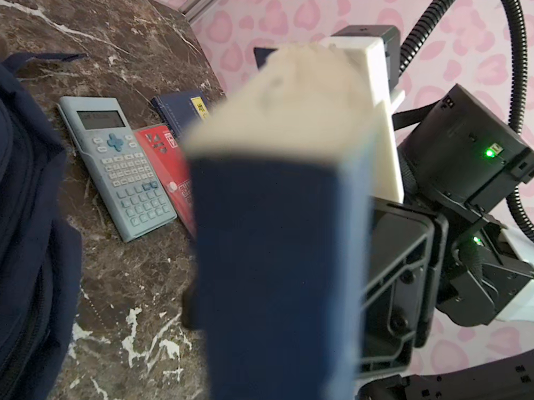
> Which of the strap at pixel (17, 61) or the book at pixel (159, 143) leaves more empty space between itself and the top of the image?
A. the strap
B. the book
B
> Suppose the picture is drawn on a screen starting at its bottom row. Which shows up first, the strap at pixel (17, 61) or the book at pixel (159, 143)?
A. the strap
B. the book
B
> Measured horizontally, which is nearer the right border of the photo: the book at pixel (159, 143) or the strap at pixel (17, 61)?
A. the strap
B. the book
B
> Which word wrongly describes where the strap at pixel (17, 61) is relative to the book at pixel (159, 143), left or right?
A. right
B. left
A
